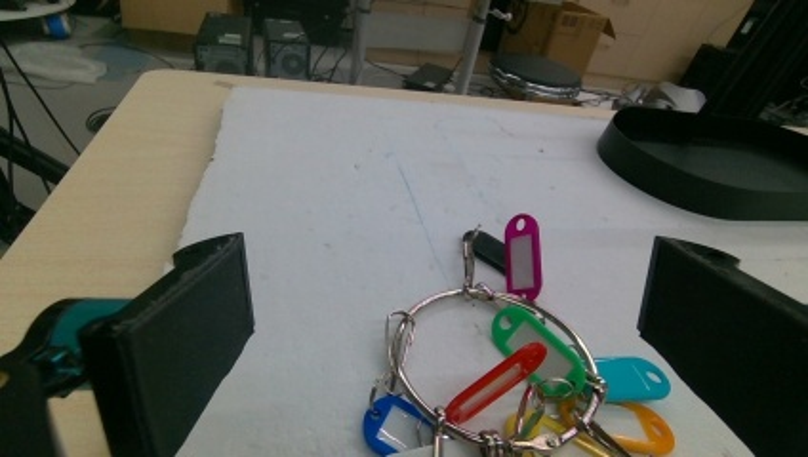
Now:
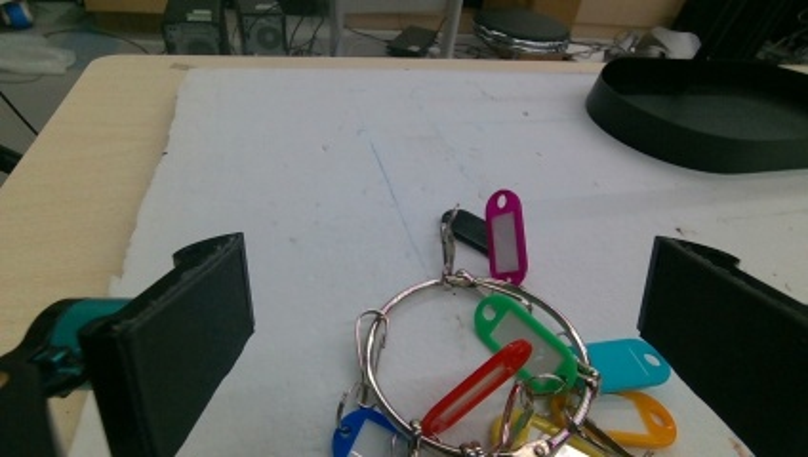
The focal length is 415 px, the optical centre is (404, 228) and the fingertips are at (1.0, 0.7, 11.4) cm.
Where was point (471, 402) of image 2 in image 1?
[489, 398]
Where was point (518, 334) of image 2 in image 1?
[533, 339]
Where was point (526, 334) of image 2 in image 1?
[541, 340]
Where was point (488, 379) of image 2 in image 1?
[505, 378]
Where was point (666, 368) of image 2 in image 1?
[666, 385]
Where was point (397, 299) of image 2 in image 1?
[422, 305]
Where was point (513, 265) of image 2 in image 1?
[528, 283]
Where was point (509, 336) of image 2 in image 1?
[525, 342]
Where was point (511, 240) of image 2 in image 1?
[528, 260]
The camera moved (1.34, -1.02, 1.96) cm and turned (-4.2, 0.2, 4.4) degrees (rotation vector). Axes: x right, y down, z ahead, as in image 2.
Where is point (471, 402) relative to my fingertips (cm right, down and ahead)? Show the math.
Same point in image 1: (489, 398)
Lens distortion: small
Without the rotation = (489, 398) rotated by (4.2, -0.2, -4.4) degrees = (497, 357)
Disparity in y = 357 - 402 = -45 px
Pixels from centre = 357 - 228 = 129 px
Depth = (focal length * move down - pixels from centre * move ahead) / disparity = (415 * (-1.02) - 129 * 1.96) / (-45) = (-423.3 - 252.84) / (-45) = -676.14 / (-45) = 15.0 cm
Right of the camera = (x - centre x) * depth / focal length = (471 - 404) * 15.0 / 415 = 2.4 cm
Down from the camera = (y - centre y) * depth / focal length = (402 - 228) * 15.0 / 415 = 6.3 cm
From the fingertips = (right, down, depth) - fingertips = (2.4, 6.3, 15.0) - (1.0, 0.7, 11.4) = (1.4, 5.6, 3.6) cm
If I closed now, would that point be between the fingertips? no
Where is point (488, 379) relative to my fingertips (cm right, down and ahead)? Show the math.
Same point in image 1: (505, 378)
Lens distortion: small
Without the rotation = (505, 378) rotated by (4.2, -0.2, -4.4) degrees = (511, 336)
Disparity in y = 336 - 379 = -43 px
Pixels from centre = 336 - 228 = 108 px
Depth = (focal length * move down - pixels from centre * move ahead) / disparity = (415 * (-1.02) - 108 * 1.96) / (-43) = (-423.3 - 211.68) / (-43) = -634.98 / (-43) = 14.8 cm
Right of the camera = (x - centre x) * depth / focal length = (488 - 404) * 14.8 / 415 = 3.0 cm
Down from the camera = (y - centre y) * depth / focal length = (379 - 228) * 14.8 / 415 = 5.4 cm
From the fingertips = (right, down, depth) - fingertips = (3.0, 5.4, 14.8) - (1.0, 0.7, 11.4) = (2.0, 4.7, 3.4) cm
If I closed now, would that point be between the fingertips? no
